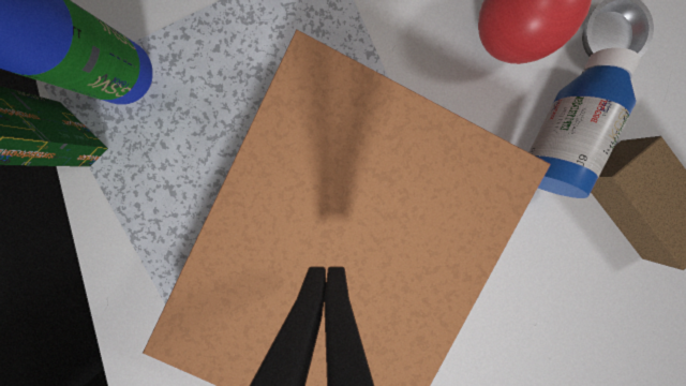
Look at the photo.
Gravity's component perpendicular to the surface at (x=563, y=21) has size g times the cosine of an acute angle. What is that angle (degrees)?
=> 38 degrees
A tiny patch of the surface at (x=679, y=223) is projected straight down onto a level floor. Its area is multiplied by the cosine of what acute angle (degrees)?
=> 0 degrees
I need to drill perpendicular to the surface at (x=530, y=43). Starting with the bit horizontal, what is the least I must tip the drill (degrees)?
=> 26 degrees
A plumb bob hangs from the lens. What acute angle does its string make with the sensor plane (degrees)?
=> 86 degrees
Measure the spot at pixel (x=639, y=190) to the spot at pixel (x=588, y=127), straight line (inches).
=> 3 in
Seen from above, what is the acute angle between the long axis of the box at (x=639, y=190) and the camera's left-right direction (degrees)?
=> 49 degrees
